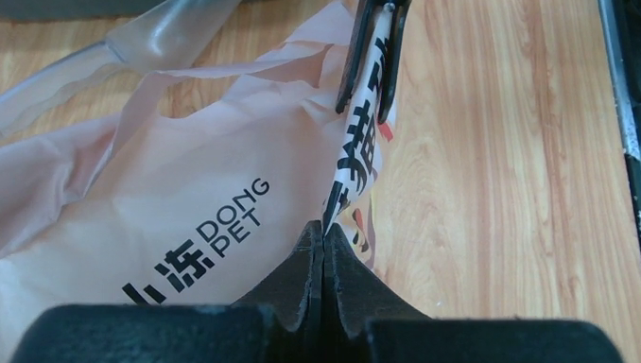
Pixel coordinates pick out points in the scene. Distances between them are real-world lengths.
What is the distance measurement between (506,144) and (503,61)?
0.079 m

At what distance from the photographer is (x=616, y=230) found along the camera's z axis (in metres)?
0.316

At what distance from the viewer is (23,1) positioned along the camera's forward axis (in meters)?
0.309

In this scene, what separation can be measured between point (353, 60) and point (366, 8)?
2.0 cm

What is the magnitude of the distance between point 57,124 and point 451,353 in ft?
1.220

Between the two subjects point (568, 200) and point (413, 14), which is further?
point (413, 14)

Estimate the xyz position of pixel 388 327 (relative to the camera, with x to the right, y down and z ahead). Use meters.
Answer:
(0.006, 0.012, 0.035)

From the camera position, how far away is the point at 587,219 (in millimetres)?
318

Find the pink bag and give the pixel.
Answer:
(108, 198)

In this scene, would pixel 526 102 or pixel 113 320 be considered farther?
pixel 526 102

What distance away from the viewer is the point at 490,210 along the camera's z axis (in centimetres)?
31.8

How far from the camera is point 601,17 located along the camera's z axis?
1.251 ft

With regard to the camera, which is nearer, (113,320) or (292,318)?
(113,320)

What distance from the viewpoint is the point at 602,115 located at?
347mm

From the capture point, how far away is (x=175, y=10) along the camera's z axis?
29.8cm

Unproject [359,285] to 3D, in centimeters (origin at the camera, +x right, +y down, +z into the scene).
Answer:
(0.9, 2.3, 8.9)

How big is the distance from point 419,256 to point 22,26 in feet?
1.250

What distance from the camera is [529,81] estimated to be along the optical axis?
354mm
